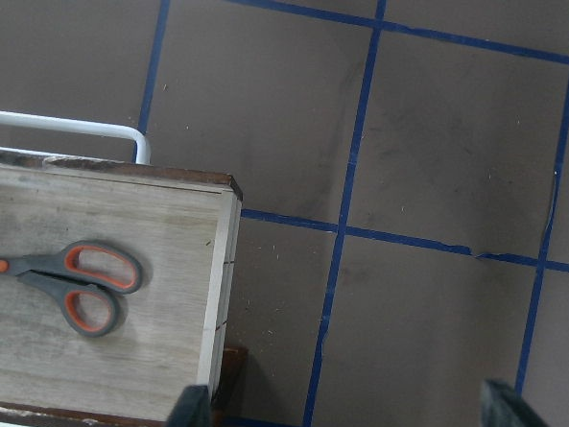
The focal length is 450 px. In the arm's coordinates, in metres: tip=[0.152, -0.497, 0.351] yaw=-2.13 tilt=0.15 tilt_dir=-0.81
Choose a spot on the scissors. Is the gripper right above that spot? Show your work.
Scissors: at (56, 273)
Spot straight below the gripper: (311, 295)
Offset right in the image ≈ -0.221 m
Offset up in the image ≈ 0.038 m
Image right, in the arm's axes = (cos(yaw), sin(yaw)) = (cos(-2.13), sin(-2.13)) = (-0.531, -0.848)
Image up, in the arm's axes = (-sin(yaw), cos(yaw)) = (0.848, -0.531)
Move = offset right × image right + offset up × image up = -0.221 × (-0.531, -0.848) + 0.038 × (0.848, -0.531) = (0.150, 0.167) m
Target = tip + move = (0.152, -0.497) + (0.150, 0.167) = (0.302, -0.330) m
Length of the move = √(0.150² + 0.167²) = 0.224 m
Lined up (within 0.02 m)? 0.224 ≥ 0.02, so no
